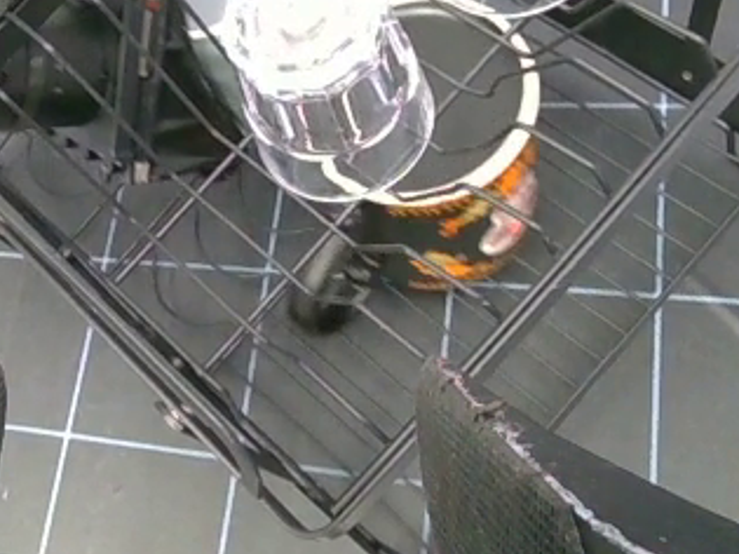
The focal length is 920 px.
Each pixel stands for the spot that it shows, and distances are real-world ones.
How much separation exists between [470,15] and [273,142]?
0.093m

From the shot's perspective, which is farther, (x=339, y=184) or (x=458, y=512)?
(x=339, y=184)

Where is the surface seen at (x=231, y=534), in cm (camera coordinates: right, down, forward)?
(-7.4, 13.7, 48.5)

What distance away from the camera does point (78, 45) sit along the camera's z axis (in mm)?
354

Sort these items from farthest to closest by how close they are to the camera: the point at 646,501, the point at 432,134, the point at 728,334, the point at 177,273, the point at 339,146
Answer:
1. the point at 177,273
2. the point at 728,334
3. the point at 432,134
4. the point at 339,146
5. the point at 646,501

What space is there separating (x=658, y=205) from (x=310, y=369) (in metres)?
0.202

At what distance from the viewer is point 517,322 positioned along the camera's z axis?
252mm

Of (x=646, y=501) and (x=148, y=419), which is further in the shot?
(x=148, y=419)

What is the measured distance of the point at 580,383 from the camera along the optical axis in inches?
19.03

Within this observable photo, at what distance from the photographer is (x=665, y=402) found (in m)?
0.477

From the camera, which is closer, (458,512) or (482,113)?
(458,512)

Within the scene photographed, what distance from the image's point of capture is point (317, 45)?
0.264 m

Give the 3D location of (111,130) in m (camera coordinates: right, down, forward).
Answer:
(-0.110, -0.063, 0.380)

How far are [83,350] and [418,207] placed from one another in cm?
27.8

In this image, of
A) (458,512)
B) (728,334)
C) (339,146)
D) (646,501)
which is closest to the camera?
(646,501)

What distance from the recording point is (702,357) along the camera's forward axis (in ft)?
1.578

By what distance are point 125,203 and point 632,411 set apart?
1.021 feet

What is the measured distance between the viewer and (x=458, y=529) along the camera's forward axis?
122 mm

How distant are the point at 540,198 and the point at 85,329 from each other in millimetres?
272

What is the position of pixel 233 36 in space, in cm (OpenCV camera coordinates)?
(-4.1, -7.2, 27.3)

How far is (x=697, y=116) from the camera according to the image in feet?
0.840

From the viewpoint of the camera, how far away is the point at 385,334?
50.6cm

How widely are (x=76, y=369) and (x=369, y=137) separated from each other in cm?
30.9
